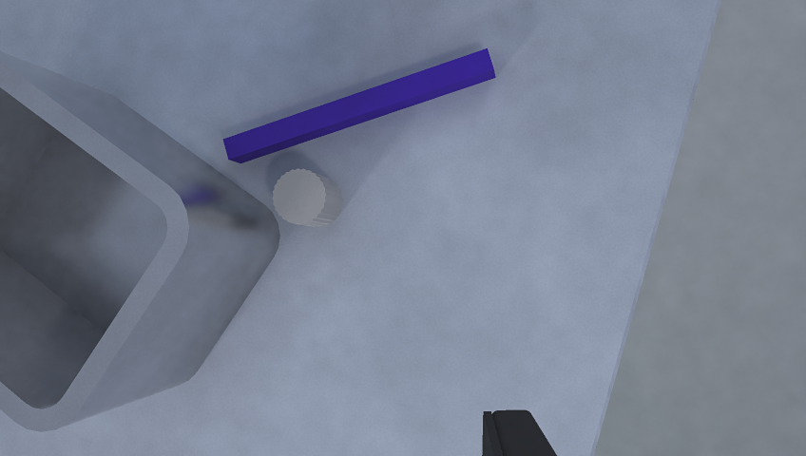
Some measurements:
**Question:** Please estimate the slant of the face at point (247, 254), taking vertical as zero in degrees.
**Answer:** 0

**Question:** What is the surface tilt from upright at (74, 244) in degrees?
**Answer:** 90

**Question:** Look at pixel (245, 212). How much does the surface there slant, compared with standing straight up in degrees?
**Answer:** 0

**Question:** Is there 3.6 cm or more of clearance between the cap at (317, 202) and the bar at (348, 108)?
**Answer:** No

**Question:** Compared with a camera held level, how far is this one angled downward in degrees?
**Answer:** 79

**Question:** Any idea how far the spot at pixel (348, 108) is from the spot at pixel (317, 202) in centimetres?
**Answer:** 5.2

